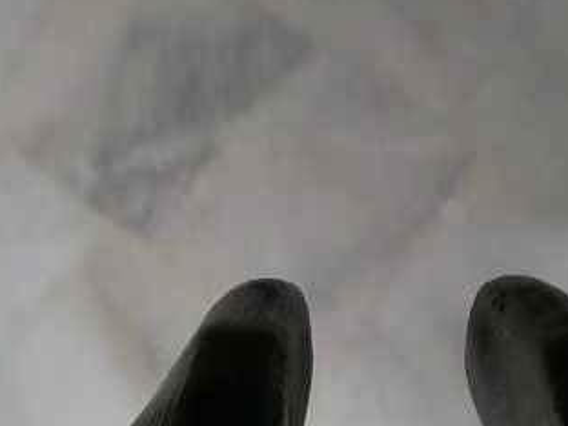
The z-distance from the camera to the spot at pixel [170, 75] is 75.2 cm.
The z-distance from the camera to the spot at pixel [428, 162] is 67.2 cm.
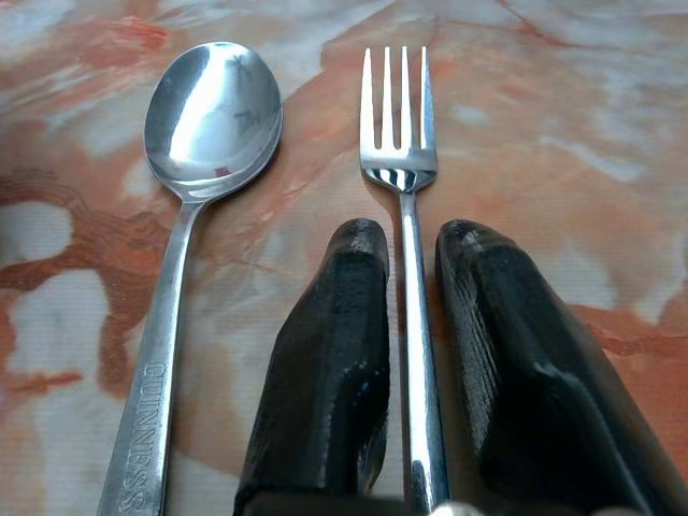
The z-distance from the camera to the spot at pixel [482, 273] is 7.4 cm.
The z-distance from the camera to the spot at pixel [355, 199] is 12.5 cm.
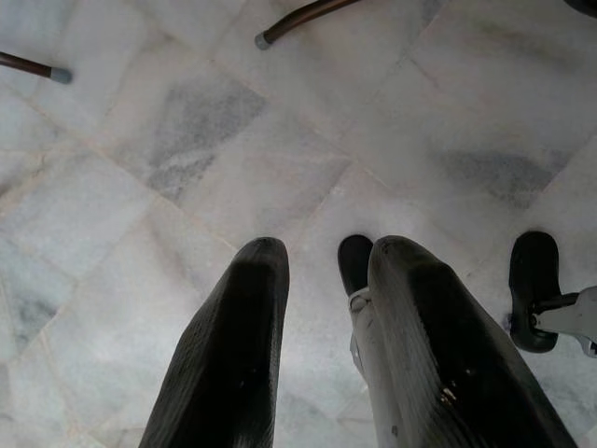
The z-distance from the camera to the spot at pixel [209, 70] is 69.1 cm.
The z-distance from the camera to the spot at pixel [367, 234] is 66.7 cm.
